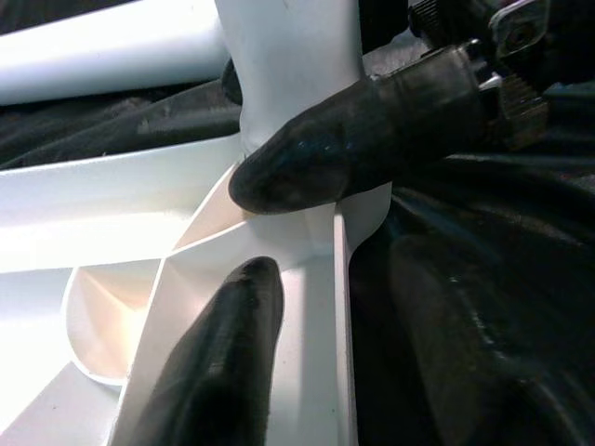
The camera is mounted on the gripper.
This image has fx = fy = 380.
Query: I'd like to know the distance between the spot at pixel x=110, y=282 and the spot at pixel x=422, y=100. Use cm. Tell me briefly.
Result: Straight line: 12.0 cm.
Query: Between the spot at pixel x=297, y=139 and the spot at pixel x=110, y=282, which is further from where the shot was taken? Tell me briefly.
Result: It would be the spot at pixel x=110, y=282.
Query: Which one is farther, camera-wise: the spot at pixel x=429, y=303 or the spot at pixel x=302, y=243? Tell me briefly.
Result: I think the spot at pixel x=302, y=243.
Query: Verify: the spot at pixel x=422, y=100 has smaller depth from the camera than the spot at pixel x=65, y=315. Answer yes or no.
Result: Yes
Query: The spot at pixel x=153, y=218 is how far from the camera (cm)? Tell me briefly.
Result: Estimated at 17.8 cm.
